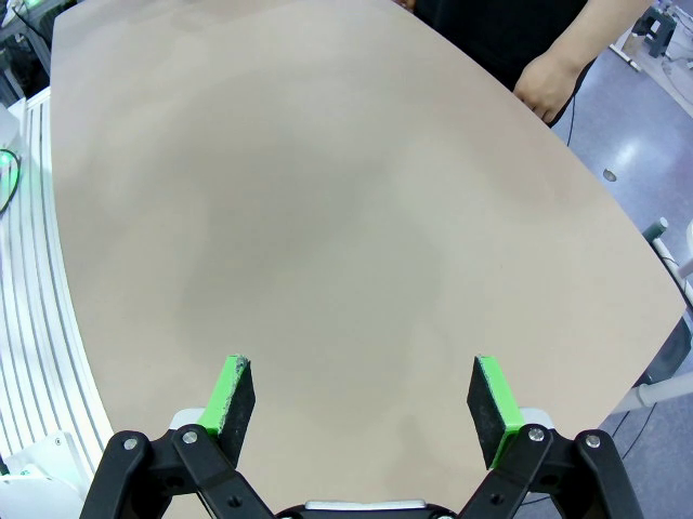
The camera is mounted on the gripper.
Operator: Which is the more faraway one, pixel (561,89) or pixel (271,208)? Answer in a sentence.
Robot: Between pixel (561,89) and pixel (271,208), the more distant from the lens is pixel (561,89).
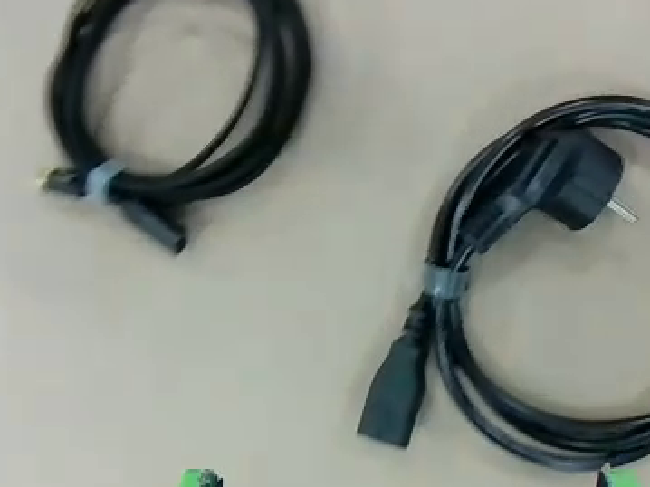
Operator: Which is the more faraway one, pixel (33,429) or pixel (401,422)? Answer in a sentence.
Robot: Between pixel (33,429) and pixel (401,422), the more distant from the lens is pixel (33,429).
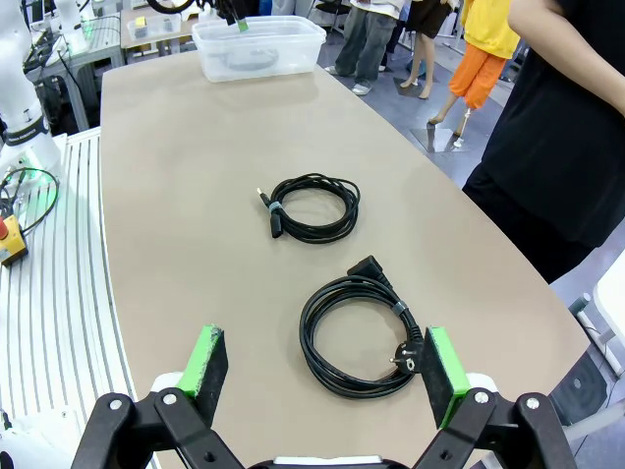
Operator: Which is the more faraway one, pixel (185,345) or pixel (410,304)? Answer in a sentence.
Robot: Between pixel (185,345) and pixel (410,304), the more distant from the lens is pixel (410,304).
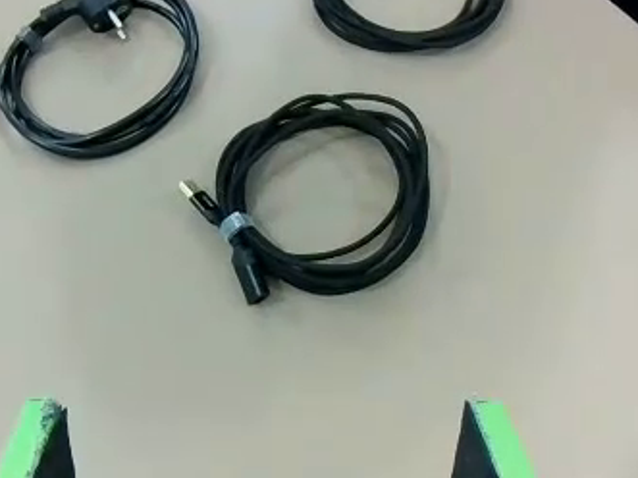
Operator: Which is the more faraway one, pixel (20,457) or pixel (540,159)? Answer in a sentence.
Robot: Between pixel (20,457) and pixel (540,159), the more distant from the lens is pixel (540,159).
